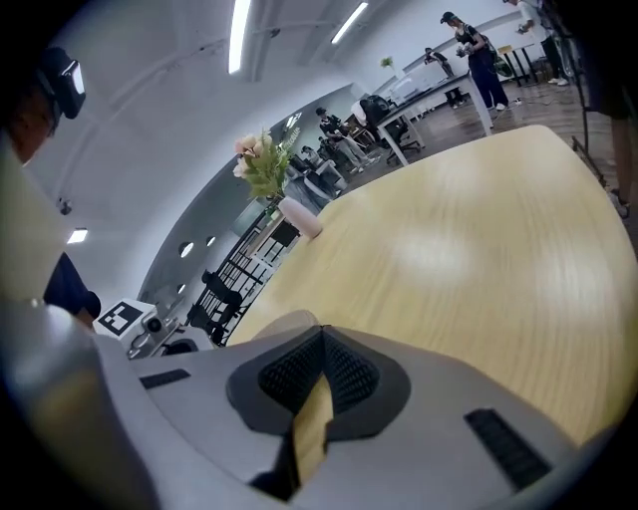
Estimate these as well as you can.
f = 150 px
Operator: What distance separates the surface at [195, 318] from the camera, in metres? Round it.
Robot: ~2.09 m
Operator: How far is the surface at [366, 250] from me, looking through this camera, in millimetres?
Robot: ~205 mm
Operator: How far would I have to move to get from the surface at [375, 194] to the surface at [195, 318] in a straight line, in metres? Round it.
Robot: ~3.24 m
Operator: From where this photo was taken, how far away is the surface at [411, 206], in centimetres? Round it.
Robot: ~19 cm
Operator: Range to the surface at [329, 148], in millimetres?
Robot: ~3273 mm
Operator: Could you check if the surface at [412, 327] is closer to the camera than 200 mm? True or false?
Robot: True
